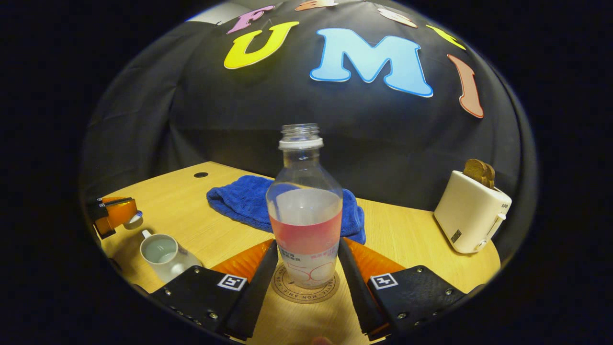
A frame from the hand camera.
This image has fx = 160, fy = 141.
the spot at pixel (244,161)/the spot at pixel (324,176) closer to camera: The spot at pixel (324,176).
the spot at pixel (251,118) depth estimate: 0.475 metres.
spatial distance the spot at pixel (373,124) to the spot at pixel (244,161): 0.465 metres.
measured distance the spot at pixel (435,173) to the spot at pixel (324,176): 0.416 metres.
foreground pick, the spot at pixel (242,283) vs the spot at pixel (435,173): The spot at pixel (242,283).
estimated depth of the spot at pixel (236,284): 0.059 metres.
